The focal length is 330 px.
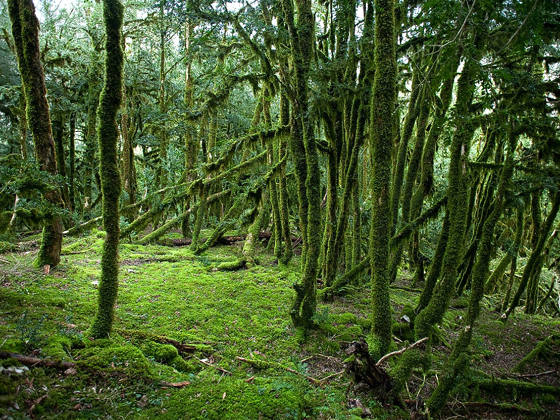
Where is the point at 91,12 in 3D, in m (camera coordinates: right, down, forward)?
(-9.84, -10.32, 16.85)

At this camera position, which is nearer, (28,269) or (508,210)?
(28,269)

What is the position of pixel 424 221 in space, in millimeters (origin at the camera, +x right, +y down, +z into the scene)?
(3346, 274, 7616)

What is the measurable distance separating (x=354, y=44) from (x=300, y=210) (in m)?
3.31

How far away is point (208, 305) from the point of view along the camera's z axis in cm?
672

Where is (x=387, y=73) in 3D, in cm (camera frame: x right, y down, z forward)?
(149, -191, 457)

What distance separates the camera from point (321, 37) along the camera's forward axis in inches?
386

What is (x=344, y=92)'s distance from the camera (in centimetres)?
657

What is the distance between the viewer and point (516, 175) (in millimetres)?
7725

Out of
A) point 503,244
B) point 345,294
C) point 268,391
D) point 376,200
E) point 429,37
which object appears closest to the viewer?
point 268,391

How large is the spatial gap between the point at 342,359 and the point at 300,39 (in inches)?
219

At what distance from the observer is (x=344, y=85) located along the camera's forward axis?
20.3 ft

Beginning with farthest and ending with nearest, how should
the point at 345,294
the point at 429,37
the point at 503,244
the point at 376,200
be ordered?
the point at 503,244, the point at 345,294, the point at 429,37, the point at 376,200

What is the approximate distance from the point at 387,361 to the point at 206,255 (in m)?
6.63

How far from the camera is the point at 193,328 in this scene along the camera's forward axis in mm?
5674

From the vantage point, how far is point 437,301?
5.78 m

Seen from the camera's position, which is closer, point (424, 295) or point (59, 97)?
point (424, 295)

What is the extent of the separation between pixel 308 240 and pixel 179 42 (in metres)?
13.9

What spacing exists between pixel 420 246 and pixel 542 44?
23.1ft

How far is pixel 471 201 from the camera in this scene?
26.3ft

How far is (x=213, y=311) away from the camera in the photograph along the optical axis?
21.2ft

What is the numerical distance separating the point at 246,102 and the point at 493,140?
13.3 metres

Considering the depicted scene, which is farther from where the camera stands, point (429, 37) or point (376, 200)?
point (429, 37)
